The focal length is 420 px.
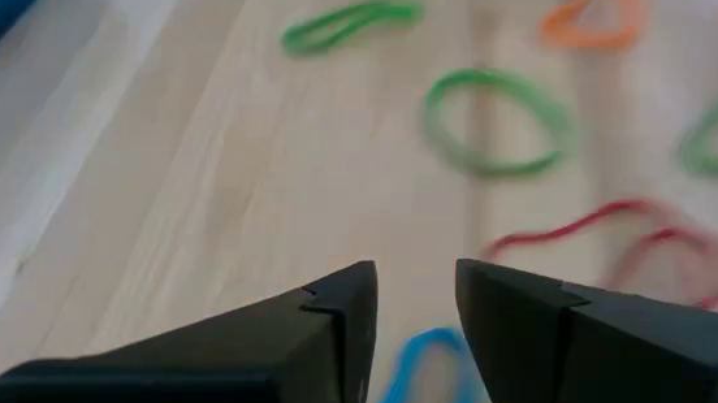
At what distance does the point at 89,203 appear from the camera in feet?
0.65

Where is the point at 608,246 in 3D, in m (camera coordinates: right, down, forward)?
(0.091, 0.016, 0.150)

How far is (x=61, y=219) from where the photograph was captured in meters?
0.20

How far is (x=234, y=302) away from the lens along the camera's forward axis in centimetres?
16.2

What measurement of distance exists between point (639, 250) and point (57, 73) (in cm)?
31.0

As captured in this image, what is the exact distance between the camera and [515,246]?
156 millimetres

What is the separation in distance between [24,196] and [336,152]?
15.2cm

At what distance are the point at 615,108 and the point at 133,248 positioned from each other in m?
0.22

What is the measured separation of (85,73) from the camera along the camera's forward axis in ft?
0.81

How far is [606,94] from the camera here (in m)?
0.18

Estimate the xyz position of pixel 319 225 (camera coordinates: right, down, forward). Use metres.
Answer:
(-0.016, 0.010, 0.173)

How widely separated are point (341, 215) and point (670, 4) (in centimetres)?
19.8

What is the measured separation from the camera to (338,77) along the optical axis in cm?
21.4

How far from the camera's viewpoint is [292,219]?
17.6 cm

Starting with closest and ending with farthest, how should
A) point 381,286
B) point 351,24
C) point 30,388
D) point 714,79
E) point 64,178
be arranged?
1. point 30,388
2. point 381,286
3. point 714,79
4. point 64,178
5. point 351,24

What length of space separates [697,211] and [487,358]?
0.400 feet

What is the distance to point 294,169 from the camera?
189mm

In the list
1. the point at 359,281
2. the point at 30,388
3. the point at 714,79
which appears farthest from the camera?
the point at 714,79

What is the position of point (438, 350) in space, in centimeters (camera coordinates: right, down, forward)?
(2.7, 5.1, 14.2)

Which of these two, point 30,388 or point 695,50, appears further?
point 695,50

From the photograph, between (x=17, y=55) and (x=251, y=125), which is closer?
(x=251, y=125)

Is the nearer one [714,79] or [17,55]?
[714,79]

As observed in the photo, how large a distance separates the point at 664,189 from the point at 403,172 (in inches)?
4.00
